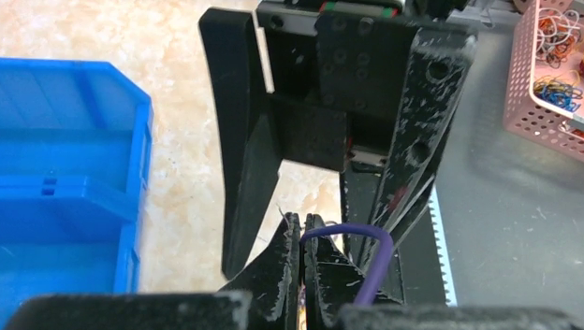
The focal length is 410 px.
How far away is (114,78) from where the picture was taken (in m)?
0.449

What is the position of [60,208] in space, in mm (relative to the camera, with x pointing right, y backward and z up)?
(-213, -375, -41)

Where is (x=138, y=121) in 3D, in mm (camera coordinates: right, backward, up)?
(-179, -475, 50)

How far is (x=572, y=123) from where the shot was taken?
21.51 inches

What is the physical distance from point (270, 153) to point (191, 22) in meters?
0.514

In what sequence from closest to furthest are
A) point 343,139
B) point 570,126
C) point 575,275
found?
1. point 343,139
2. point 575,275
3. point 570,126

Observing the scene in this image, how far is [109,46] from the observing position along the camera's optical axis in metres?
0.601

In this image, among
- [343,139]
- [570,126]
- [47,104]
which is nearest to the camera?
[343,139]

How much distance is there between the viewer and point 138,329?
3.2 cm

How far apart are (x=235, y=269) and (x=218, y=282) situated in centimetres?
27.6

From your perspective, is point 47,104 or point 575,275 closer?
point 47,104

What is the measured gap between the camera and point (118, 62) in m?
0.589

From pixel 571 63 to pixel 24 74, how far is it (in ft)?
2.771

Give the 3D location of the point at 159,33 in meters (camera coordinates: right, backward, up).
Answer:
(-0.203, -0.627, 0.202)

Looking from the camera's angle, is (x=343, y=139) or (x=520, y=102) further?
(x=520, y=102)

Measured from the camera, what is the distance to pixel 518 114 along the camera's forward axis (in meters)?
0.587

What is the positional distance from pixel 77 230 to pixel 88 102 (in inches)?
5.99

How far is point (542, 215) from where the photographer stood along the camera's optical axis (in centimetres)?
55.5

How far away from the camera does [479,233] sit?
20.69 inches

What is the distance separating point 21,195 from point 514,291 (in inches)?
21.48

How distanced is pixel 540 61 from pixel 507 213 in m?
0.331

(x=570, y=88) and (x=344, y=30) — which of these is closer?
(x=344, y=30)

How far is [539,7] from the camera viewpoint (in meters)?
0.711
